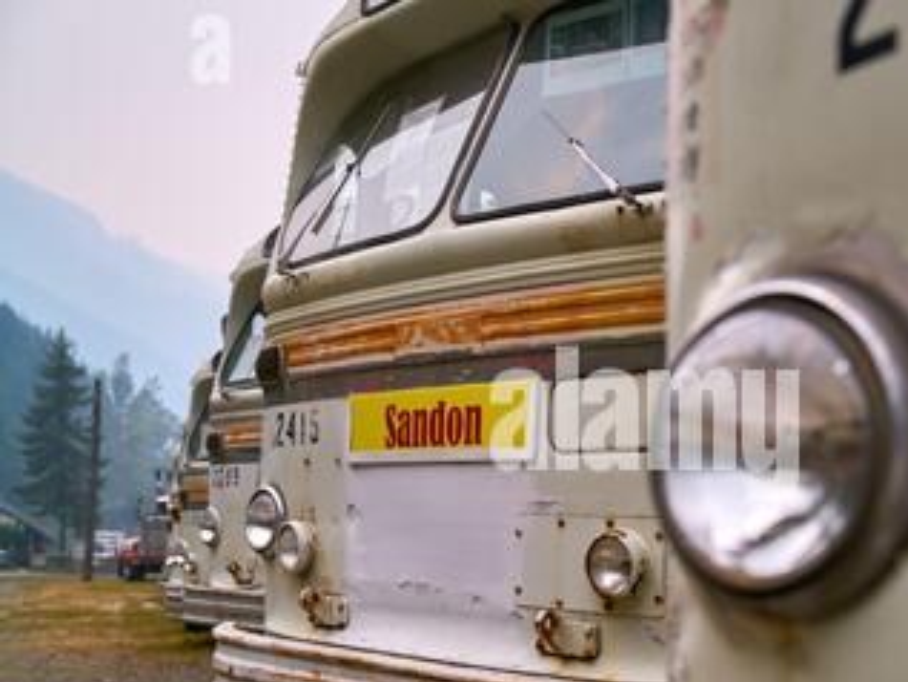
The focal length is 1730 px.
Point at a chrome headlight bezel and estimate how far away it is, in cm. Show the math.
Location: (889, 442)
Edge pixels: (809, 617), (863, 287)
Size in the image = sqrt((863 - 809)^2 + (617 - 287)^2) = 334 px
True size ≈ 19.5 cm
Depth = focal length * true size / size in the image = 1730 * 19.5 / 334 = 101.0 cm
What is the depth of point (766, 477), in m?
1.04
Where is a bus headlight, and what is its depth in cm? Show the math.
Location: (809, 442)
Edge pixels: (771, 614), (826, 279)
Size in the image = sqrt((826 - 771)^2 + (614 - 279)^2) = 339 px
True size ≈ 20.2 cm
Depth = focal length * true size / size in the image = 1730 * 20.2 / 339 = 103.1 cm
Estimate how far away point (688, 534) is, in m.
1.07
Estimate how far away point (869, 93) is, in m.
1.05
